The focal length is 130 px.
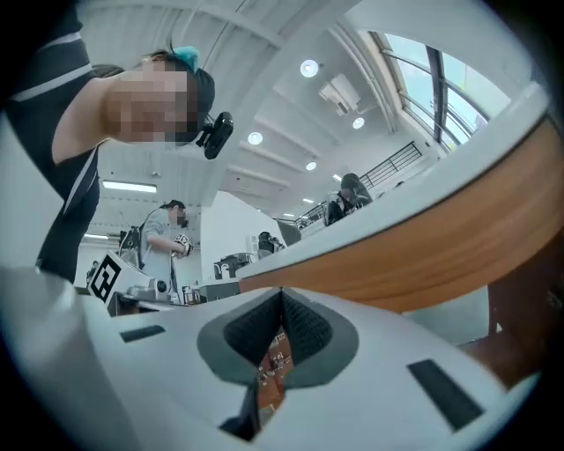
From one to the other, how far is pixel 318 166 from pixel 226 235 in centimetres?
592.5

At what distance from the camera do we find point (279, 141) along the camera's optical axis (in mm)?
5244

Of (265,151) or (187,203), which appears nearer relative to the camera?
(187,203)

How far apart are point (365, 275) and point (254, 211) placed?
4682 millimetres

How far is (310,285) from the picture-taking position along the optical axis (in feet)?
0.507

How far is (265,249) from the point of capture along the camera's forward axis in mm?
1872

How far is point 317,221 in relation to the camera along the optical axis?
667.2 cm

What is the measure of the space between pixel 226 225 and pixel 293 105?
474.6 cm

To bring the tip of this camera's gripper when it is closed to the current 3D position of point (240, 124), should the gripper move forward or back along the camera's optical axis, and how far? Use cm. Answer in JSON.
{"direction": "forward", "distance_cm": 146.1}

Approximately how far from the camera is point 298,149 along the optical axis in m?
5.827

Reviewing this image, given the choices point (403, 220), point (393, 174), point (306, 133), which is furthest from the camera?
point (306, 133)

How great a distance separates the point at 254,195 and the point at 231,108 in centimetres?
612.0

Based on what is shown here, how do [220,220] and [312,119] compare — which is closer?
[220,220]

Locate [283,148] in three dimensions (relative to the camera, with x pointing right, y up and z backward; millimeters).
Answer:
(81, 3435, -5621)

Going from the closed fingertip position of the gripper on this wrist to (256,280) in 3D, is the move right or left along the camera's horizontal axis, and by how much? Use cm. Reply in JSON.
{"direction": "left", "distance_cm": 4.4}

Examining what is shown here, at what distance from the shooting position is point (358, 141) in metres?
5.037

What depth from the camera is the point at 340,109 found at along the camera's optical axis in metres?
3.326

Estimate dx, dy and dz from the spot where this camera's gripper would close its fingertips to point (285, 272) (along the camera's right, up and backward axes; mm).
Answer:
(12, -21, -86)

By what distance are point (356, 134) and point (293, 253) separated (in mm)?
7282

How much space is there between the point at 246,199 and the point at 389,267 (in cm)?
753.5

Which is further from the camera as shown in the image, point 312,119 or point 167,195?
point 312,119

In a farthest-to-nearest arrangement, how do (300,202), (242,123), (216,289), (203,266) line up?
(300,202) > (203,266) > (242,123) > (216,289)

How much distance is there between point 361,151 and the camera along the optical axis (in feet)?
16.503

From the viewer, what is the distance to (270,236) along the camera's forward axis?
2.116m

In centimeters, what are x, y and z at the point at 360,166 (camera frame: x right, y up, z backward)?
(356.7, 257.9, -519.9)

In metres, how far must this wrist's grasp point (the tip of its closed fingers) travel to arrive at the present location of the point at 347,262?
0.075

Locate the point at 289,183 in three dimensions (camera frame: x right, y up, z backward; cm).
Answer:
(48.1, 240.8, -786.3)
